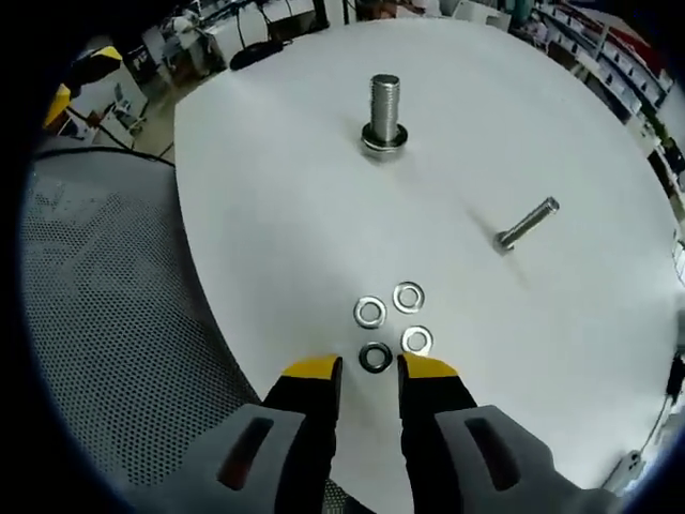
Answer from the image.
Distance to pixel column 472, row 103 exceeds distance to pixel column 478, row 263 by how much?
2.3 inches.
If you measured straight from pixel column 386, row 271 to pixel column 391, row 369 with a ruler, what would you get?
2.4 inches.
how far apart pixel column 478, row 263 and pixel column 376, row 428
5.0 inches.
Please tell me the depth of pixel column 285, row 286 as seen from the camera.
5.5 inches.
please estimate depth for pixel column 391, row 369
4.8 inches.
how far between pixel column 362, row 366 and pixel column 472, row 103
11.2 inches.
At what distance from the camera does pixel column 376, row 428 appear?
4.3 inches.
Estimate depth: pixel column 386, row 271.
5.5 inches.
